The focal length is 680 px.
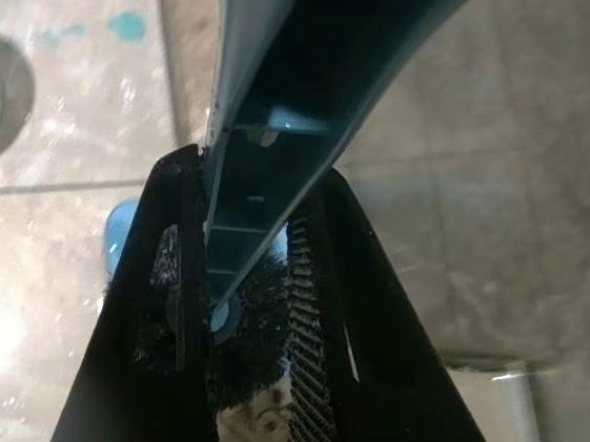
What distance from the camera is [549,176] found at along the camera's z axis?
586 mm

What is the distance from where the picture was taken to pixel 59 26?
505mm

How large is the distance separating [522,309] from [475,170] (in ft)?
0.373

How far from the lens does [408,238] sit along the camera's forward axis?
54.7 centimetres

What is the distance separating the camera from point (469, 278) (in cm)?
55.3

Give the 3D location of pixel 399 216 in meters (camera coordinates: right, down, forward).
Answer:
(0.078, -0.004, 0.549)

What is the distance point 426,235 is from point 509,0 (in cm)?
22.4

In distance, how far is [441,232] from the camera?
0.554 m

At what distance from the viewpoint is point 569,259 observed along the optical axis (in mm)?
576

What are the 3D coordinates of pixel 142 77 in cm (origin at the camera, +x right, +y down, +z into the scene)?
(-12.1, -11.5, 52.0)

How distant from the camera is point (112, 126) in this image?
1.677 feet

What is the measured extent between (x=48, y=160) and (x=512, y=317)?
379mm

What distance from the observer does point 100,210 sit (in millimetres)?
508

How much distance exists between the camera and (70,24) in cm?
50.8

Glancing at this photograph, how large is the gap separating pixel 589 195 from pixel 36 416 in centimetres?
46.9

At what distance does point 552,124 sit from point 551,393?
0.216 m

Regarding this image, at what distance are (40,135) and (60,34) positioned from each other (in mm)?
83

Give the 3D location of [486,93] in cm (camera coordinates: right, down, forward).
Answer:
(15.4, -10.6, 58.6)
